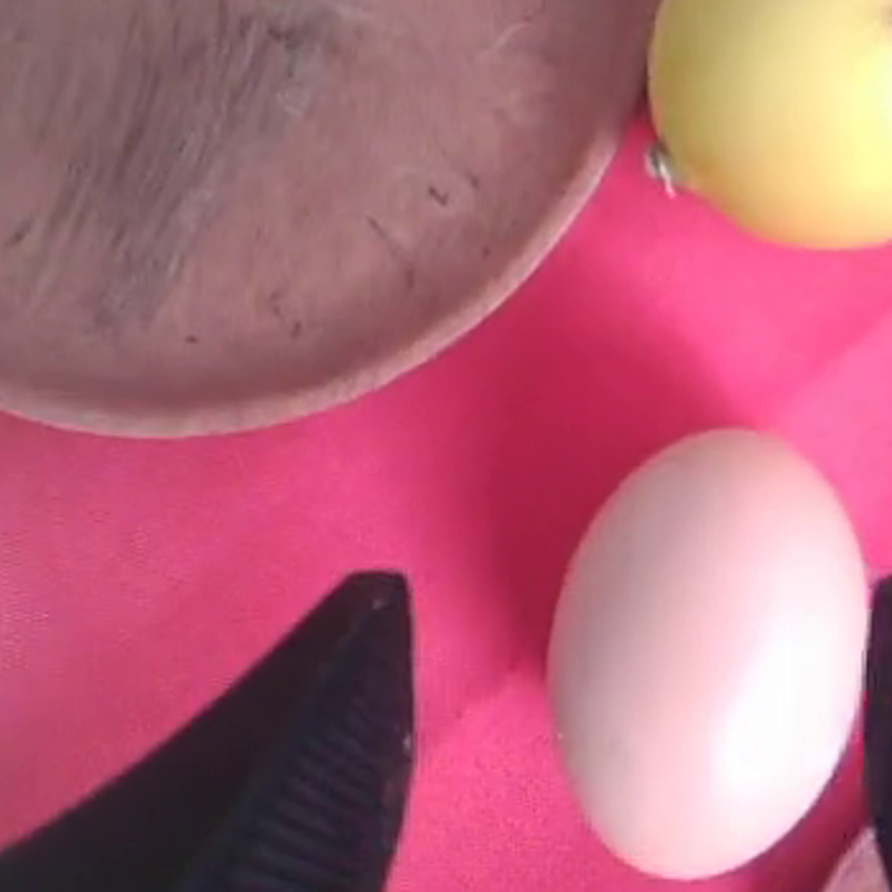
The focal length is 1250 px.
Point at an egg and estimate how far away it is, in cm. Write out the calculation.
Pixel: (707, 646)
Opposite edges: (708, 431), (708, 877)
Span in pixels = 877 - 431 = 446 px
Actual span ~ 5.6 cm
Depth = focal length * actual span / span in pixels = 1250 * 5.6 / 446 = 15.7 cm
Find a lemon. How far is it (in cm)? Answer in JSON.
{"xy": [870, 31], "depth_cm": 15.3}
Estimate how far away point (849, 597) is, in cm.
16.1
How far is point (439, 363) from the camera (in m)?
0.20
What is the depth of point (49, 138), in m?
0.20
